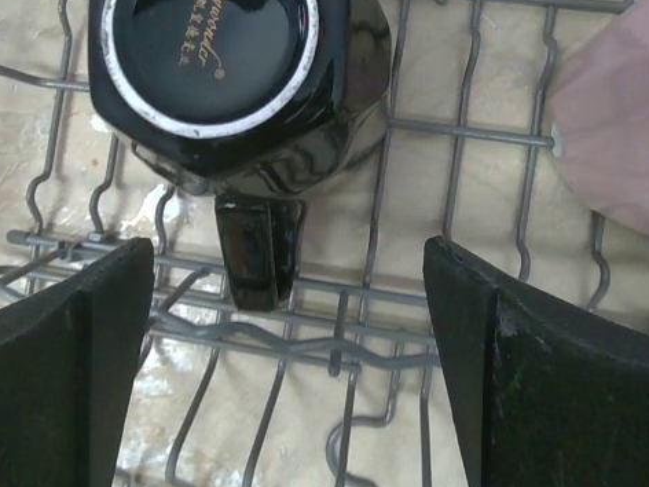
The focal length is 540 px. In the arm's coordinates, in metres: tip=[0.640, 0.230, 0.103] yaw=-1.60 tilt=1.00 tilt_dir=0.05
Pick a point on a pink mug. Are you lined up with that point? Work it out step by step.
Pink mug: pixel (646, 116)
Going straight down, the gripper lands at: (294, 248)
Error right in the image: about 0.100 m
Error up in the image: about 0.036 m
Image right, in the arm's axes = (cos(yaw), sin(yaw)) = (cos(-1.60), sin(-1.60)) = (-0.029, -1.000)
Image up, in the arm's axes = (-sin(yaw), cos(yaw)) = (1.000, -0.029)
Move = error right * image right + error up * image up = 0.100 * (-0.029, -1.000) + 0.036 * (1.000, -0.029) = (0.033, -0.101) m
Target = tip + move = (0.640, 0.230) + (0.033, -0.101) = (0.673, 0.129) m
Distance to move = sqrt(0.033^2 + (-0.101)^2) = 0.106 m
Lined up (within 0.02 m)? 0.106 >= 0.02, so no
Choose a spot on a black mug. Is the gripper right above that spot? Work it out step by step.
Black mug: pixel (234, 33)
Going straight down, the gripper lands at: (294, 248)
Error right in the image: about -0.005 m
Error up in the image: about 0.045 m
Image right, in the arm's axes = (cos(yaw), sin(yaw)) = (cos(-1.60), sin(-1.60)) = (-0.029, -1.000)
Image up, in the arm's axes = (-sin(yaw), cos(yaw)) = (1.000, -0.029)
Move = error right * image right + error up * image up = -0.005 * (-0.029, -1.000) + 0.045 * (1.000, -0.029) = (0.045, 0.004) m
Target = tip + move = (0.640, 0.230) + (0.045, 0.004) = (0.685, 0.234) m
Distance to move = sqrt(0.045^2 + 0.004^2) = 0.045 m
Lined up (within 0.02 m)? 0.045 >= 0.02, so no
